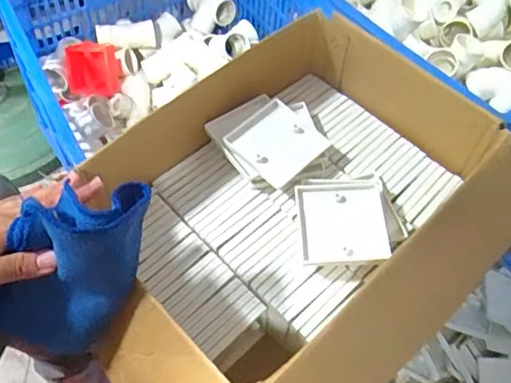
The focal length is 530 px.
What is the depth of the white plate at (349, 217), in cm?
53.0
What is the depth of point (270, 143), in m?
0.574
